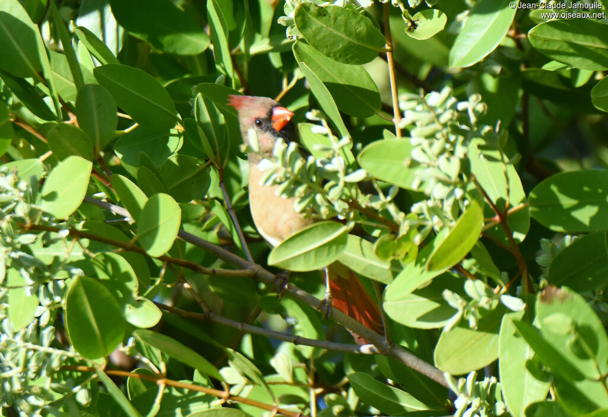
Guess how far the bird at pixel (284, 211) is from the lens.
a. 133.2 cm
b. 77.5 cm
b. 77.5 cm
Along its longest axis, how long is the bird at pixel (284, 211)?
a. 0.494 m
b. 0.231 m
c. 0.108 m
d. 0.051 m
b. 0.231 m
